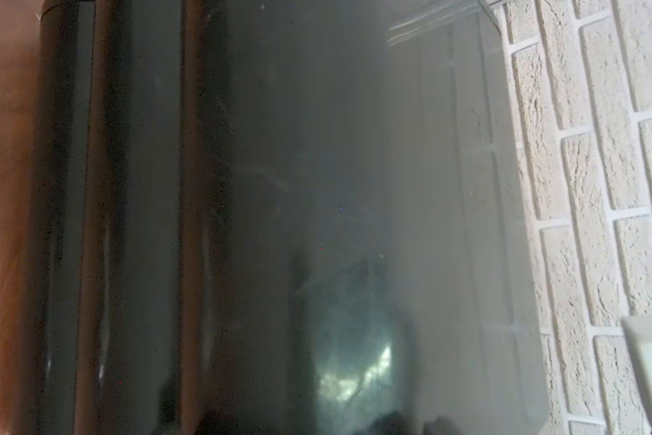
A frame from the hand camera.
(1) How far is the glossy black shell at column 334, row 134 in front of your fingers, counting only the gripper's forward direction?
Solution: That'd be 2.4cm.
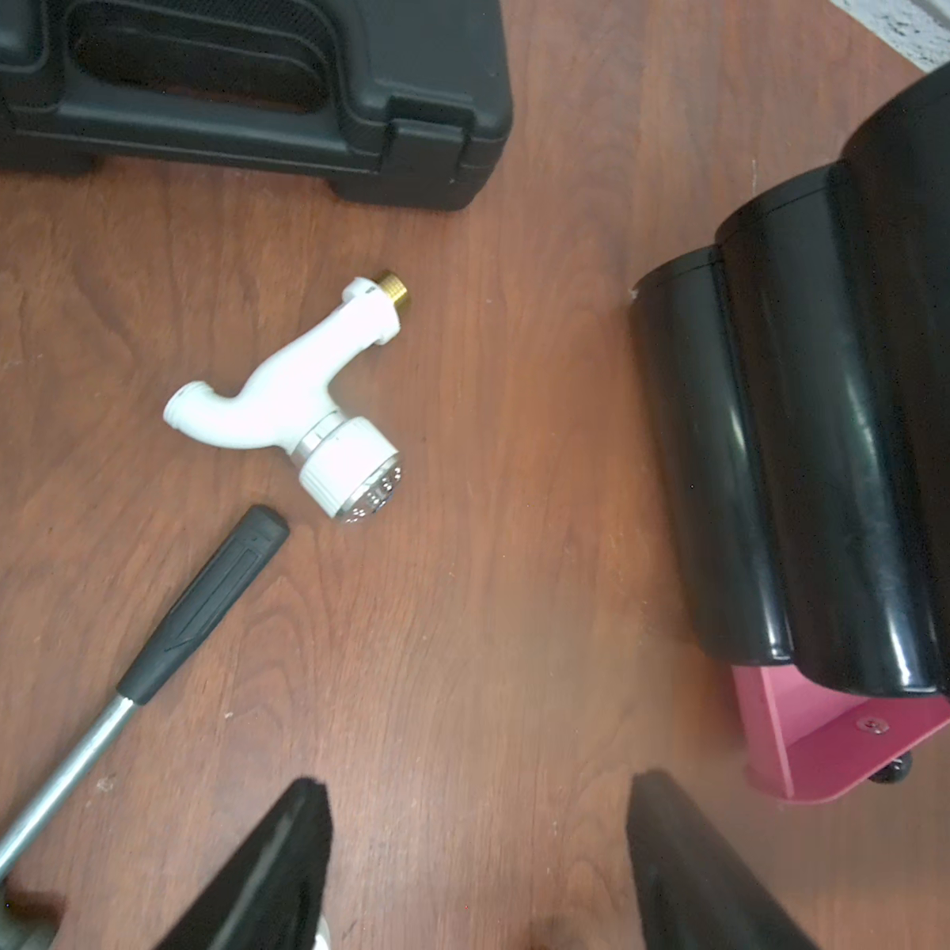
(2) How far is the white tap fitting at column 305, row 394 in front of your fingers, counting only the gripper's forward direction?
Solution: That'd be 14.4cm.
